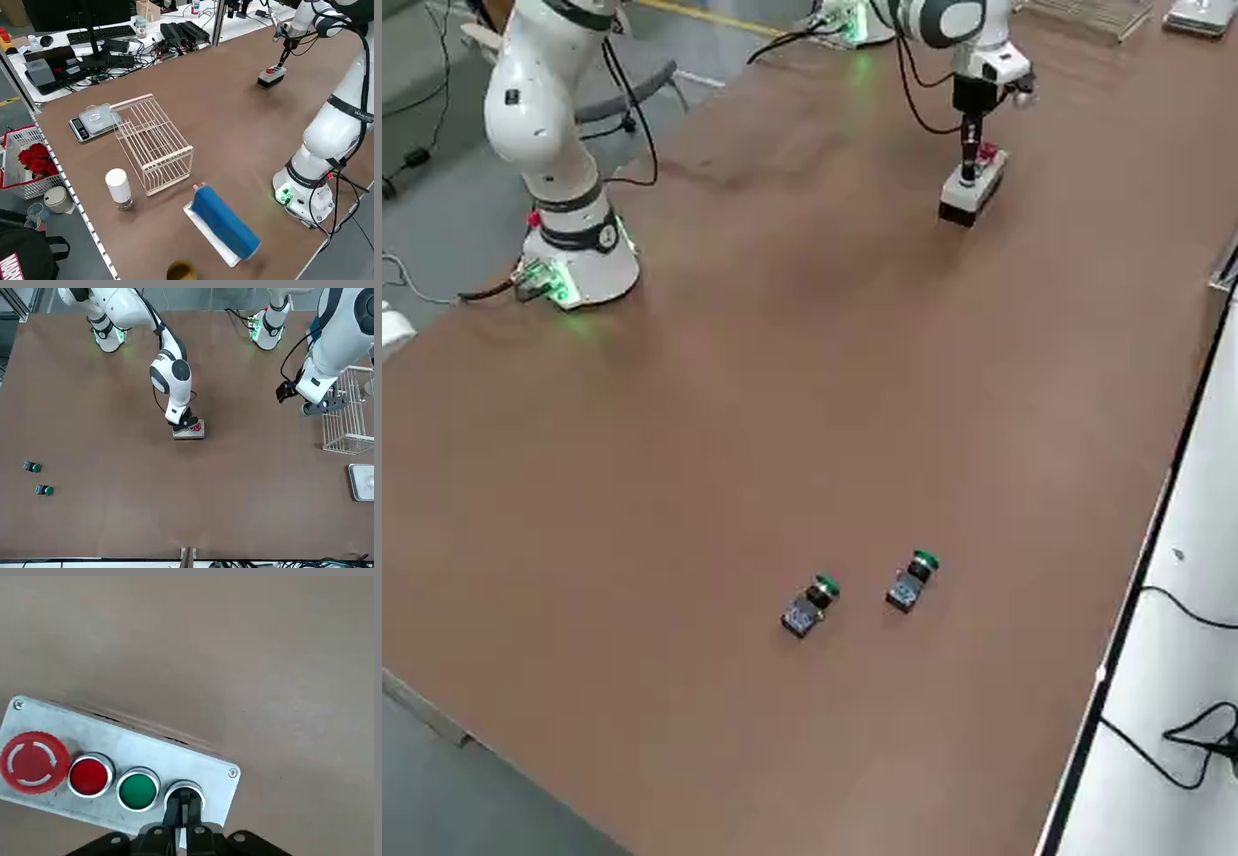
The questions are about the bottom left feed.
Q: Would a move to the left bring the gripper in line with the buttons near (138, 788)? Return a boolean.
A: true
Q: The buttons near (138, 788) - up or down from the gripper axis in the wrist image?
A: Up, in its own frame.
